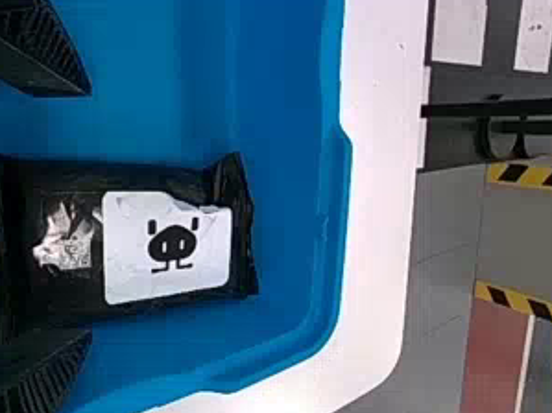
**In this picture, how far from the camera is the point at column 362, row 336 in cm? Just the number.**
37.7

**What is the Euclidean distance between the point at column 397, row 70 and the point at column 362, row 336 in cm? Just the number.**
23.6

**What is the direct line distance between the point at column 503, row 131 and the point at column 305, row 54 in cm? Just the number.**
221.1

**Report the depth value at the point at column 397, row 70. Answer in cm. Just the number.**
34.3

